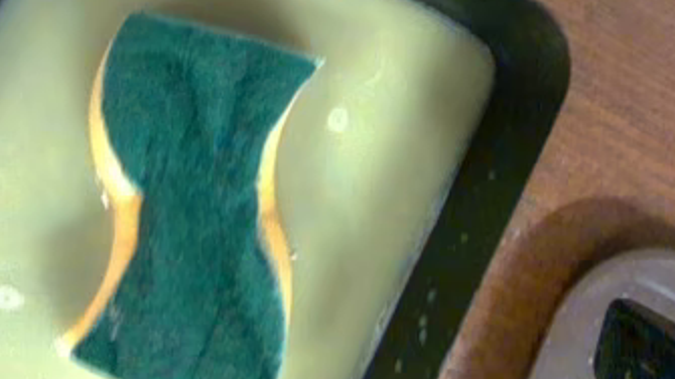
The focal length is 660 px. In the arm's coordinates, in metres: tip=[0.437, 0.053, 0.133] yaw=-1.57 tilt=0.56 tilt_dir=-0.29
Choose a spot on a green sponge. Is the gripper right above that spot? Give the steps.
Green sponge: pixel (182, 327)
Going straight down, the gripper lands at: (212, 241)
Error right in the image ≈ -0.009 m
Error up in the image ≈ -0.026 m
Image right, in the arm's axes = (cos(yaw), sin(yaw)) = (cos(-1.57), sin(-1.57)) = (0.001, -1.000)
Image up, in the arm's axes = (-sin(yaw), cos(yaw)) = (1.000, 0.001)
Move = error right * image right + error up * image up = -0.009 * (0.001, -1.000) + (-0.026) * (1.000, 0.001) = (-0.026, 0.009) m
New position = tip + move = (0.437, 0.053) + (-0.026, 0.009) = (0.411, 0.062) m
Distance to move = sqrt((-0.026)^2 + 0.009^2) = 0.028 m
Lined up (within 0.02 m)? 0.028 >= 0.02, so no
